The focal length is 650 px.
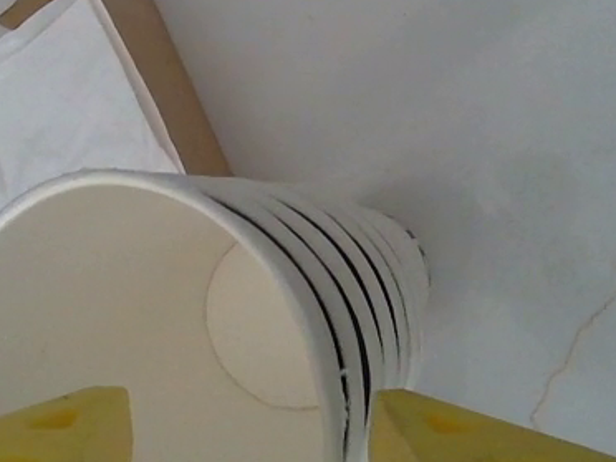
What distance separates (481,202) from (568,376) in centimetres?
8.2

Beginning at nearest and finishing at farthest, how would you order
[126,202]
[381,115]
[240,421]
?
[126,202], [240,421], [381,115]

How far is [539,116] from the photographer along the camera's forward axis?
287mm

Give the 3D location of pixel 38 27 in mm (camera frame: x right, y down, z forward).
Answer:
(-136, -103, 311)

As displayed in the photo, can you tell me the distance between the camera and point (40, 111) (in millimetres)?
315

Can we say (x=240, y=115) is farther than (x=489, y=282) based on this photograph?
Yes

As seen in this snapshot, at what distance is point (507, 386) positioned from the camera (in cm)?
29.9

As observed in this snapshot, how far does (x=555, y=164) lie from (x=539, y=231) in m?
0.029

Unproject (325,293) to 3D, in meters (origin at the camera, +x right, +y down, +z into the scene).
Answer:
(0.003, 0.012, 0.129)

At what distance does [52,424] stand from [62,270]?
0.267ft

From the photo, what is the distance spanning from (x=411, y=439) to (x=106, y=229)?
100 mm

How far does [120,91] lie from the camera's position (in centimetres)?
30.4

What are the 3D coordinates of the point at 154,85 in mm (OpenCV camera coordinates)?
(-74, -70, 305)

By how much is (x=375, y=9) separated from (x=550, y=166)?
0.106 meters

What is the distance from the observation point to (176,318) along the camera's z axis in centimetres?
21.0

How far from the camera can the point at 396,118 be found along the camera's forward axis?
30.5 cm

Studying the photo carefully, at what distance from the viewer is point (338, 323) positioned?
12.9 cm

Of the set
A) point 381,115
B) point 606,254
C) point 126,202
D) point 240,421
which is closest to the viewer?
point 126,202

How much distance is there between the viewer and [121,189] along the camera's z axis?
0.133m

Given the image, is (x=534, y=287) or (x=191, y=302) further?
(x=534, y=287)

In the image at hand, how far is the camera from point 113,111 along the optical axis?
0.305 meters

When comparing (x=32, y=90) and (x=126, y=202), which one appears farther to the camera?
(x=32, y=90)

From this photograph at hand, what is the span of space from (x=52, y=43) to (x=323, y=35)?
5.34 inches
